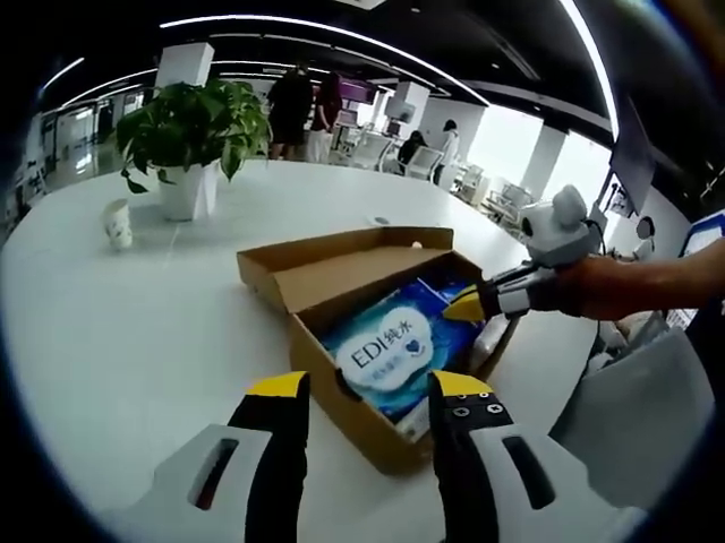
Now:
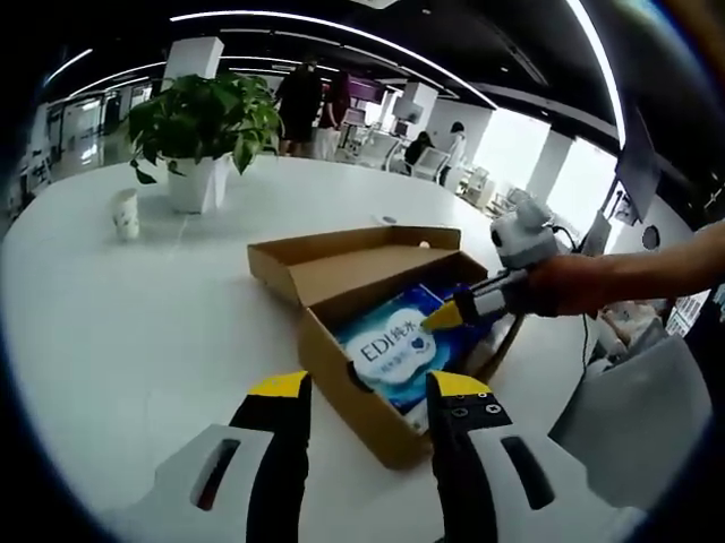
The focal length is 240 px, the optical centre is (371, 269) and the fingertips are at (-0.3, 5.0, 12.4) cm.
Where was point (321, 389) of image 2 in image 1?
[313, 394]
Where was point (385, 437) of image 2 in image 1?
[378, 444]
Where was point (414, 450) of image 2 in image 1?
[406, 459]
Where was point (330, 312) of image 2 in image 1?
[319, 318]
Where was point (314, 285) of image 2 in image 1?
[300, 292]
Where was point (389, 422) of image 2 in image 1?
[381, 430]
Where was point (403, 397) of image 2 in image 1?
[395, 405]
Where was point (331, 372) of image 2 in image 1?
[321, 379]
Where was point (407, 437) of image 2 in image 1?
[399, 445]
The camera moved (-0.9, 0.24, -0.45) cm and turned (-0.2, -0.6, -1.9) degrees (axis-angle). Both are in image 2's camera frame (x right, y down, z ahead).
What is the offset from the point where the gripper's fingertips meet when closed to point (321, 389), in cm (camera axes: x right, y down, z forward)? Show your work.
Same point in image 1: (313, 394)
Lens distortion: too large to triangulate
Estimated depth ~ 21.8 cm
Right of the camera ~ -5.1 cm
Down from the camera ~ 12.2 cm
From the fingertips = (right, down, depth) - fingertips = (-5.1, 12.2, 21.8) - (-0.3, 5.0, 12.4) = (-4.8, 7.2, 9.4) cm
Between the fingers? no
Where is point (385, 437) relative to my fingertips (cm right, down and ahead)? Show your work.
Same point in image 1: (378, 444)
Lens distortion: too large to triangulate
Estimated depth ~ 15.7 cm
Right of the camera ~ 1.2 cm
Down from the camera ~ 13.3 cm
From the fingertips = (right, down, depth) - fingertips = (1.2, 13.3, 15.7) - (-0.3, 5.0, 12.4) = (1.5, 8.3, 3.3) cm
Between the fingers? no
